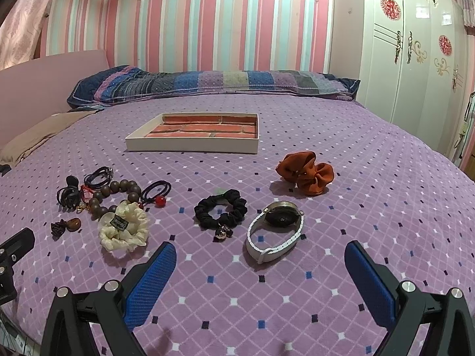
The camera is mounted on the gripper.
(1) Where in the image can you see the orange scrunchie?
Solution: 306,173
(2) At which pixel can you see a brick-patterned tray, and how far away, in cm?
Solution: 192,148, 43.3 centimetres
